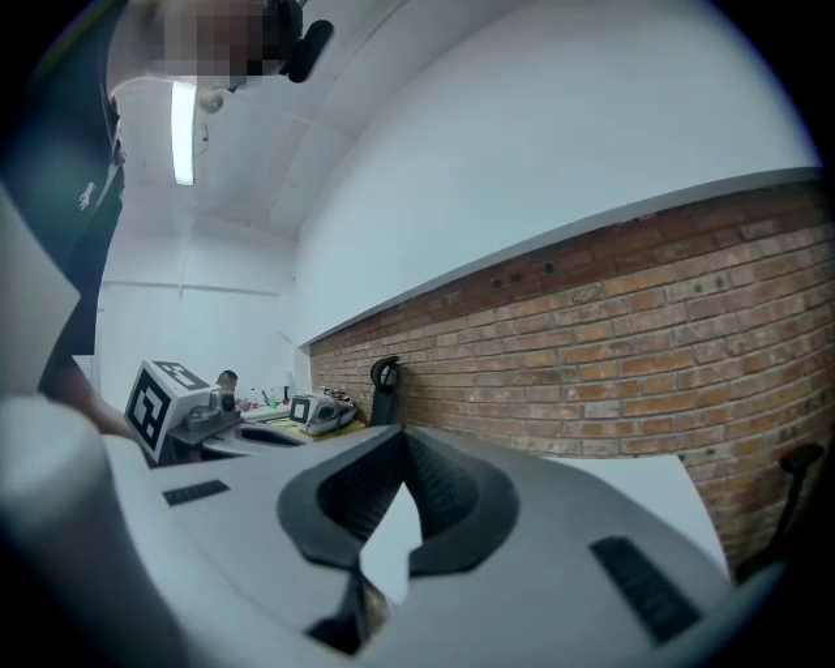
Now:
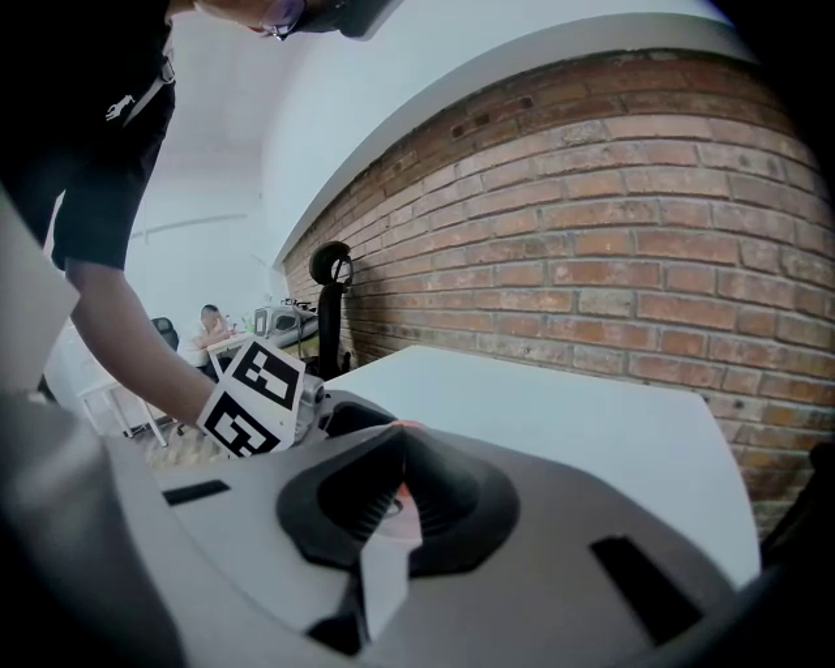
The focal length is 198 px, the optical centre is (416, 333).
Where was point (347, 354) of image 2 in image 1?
hidden
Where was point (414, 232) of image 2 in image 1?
[458, 355]
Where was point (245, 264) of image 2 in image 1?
[273, 340]
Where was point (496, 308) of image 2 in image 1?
[526, 417]
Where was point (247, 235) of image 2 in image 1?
[278, 313]
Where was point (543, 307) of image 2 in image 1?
[560, 416]
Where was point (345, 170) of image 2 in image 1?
[401, 296]
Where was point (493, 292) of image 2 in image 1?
[524, 406]
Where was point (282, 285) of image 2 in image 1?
[305, 364]
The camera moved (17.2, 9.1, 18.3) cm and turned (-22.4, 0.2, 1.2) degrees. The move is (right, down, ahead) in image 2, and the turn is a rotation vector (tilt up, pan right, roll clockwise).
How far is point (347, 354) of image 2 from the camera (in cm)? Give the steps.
Same point in image 1: hidden, so can't triangulate
Estimated depth ≈ 87.8 cm
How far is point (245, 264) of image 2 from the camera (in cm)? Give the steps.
Same point in image 1: (273, 340)
Lens distortion: too large to triangulate
Estimated depth ≈ 162.1 cm
